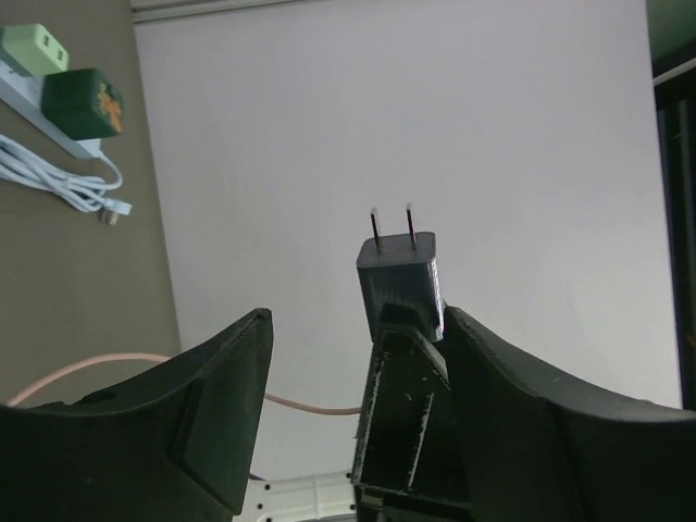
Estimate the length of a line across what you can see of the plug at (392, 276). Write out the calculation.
True span ≈ 2.6 cm
Edges: (360, 281), (436, 271)
Span in the image = √((436 - 360)² + (281 - 271)²) = 77 px
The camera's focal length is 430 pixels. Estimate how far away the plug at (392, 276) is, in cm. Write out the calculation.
Depth = focal length · true span / span in the image = 430 · 2.6 / 77 = 14.5 cm
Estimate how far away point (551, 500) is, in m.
0.068
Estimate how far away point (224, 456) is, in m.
0.098
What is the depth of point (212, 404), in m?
0.090
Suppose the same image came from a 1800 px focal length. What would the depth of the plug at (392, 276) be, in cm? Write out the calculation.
Depth = focal length · true span / span in the image = 1800 · 2.6 / 77 = 60.8 cm
